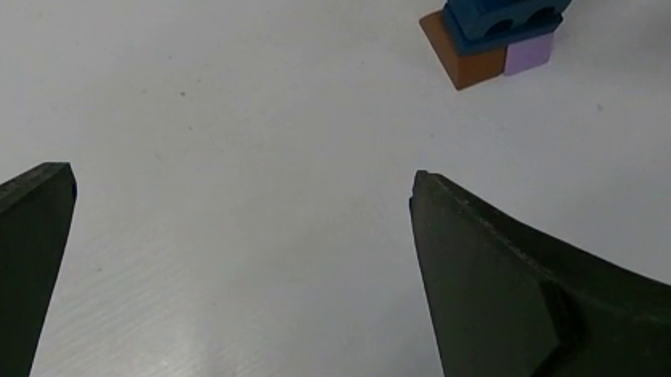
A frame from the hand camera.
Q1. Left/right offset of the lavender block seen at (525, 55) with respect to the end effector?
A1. right: 158 mm

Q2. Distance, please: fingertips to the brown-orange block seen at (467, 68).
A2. 250 mm

